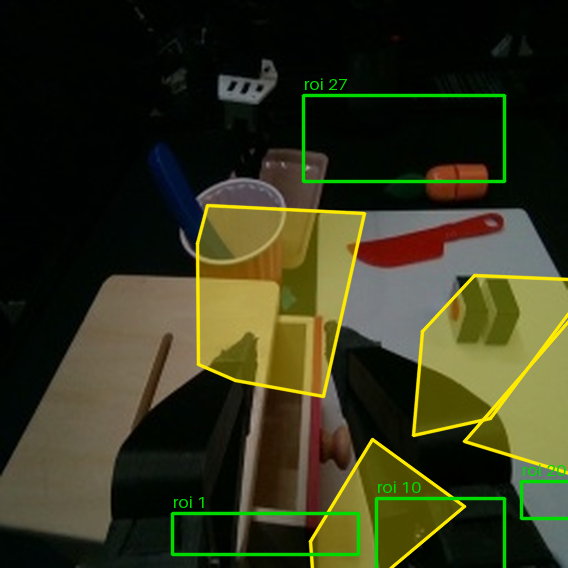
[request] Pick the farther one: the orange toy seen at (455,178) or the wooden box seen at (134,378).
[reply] the orange toy
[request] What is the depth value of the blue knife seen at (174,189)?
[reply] 29.4 centimeters
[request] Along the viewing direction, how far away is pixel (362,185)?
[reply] 50.4 centimeters
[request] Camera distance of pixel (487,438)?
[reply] 7.2 centimeters
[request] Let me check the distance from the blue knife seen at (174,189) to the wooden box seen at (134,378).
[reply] 13.0 centimeters
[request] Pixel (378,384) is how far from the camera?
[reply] 9.2 centimeters
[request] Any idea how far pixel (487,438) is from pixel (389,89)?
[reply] 58.6 centimeters
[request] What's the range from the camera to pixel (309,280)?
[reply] 40.6 centimeters
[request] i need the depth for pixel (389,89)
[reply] 57.1 centimeters
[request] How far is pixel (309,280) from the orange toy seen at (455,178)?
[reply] 22.0 centimeters
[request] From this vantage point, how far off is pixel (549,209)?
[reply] 43.5 centimeters
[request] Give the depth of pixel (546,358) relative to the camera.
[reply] 31.6 centimeters
